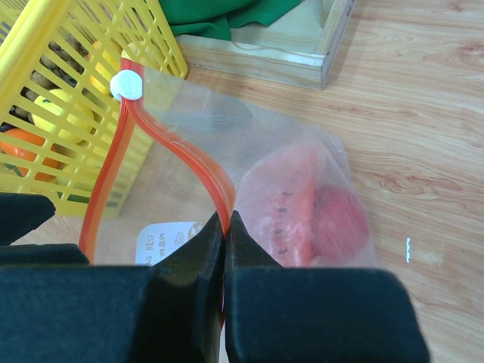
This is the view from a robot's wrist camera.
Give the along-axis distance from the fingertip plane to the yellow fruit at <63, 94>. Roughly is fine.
Along where the gripper points, the separation between its tips and the yellow fruit at <63, 94> is 16 cm.

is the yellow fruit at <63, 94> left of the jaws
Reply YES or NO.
YES

